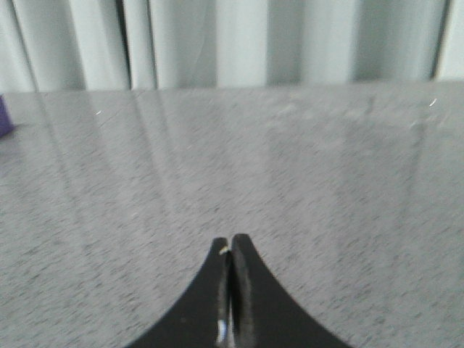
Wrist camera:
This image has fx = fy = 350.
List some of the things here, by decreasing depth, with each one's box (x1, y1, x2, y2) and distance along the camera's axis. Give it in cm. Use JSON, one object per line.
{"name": "white curtain", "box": [0, 0, 464, 93], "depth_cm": 74.2}
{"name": "purple object", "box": [0, 96, 14, 137], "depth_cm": 56.3}

